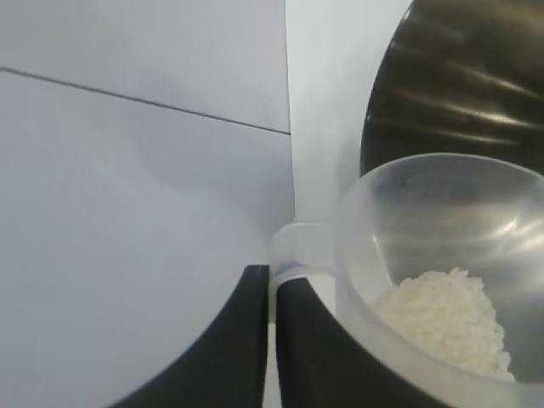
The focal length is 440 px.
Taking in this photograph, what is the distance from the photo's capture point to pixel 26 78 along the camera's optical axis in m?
0.342

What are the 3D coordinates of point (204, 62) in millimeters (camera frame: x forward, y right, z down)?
(449, -75, -133)

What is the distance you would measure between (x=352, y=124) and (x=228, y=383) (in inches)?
14.26

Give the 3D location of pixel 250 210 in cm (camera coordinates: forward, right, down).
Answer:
(44.7, -2.8, 1.7)

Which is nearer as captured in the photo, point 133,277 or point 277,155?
point 133,277

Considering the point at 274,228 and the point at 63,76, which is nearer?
the point at 63,76

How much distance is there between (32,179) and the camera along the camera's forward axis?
0.332 m

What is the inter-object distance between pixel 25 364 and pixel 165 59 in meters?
0.278

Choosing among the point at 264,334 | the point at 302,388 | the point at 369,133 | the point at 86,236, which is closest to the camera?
the point at 302,388

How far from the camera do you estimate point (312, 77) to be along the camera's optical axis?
47.2cm

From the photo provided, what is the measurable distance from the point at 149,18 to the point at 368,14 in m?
0.204

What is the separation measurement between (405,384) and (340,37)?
1.344 feet

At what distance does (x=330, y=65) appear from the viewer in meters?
0.445

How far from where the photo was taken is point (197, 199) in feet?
1.357

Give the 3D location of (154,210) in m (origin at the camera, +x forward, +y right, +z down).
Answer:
(0.386, -0.108, 0.015)

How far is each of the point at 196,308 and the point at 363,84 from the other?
0.815ft

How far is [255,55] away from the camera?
19.56 inches

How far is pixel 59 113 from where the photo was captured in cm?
35.2

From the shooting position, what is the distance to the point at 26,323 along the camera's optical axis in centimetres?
31.2

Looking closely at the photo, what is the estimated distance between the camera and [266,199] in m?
0.463

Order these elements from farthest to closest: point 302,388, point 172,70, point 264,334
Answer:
point 172,70 > point 264,334 > point 302,388

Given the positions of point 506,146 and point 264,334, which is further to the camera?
point 506,146

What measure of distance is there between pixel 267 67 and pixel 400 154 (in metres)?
0.291
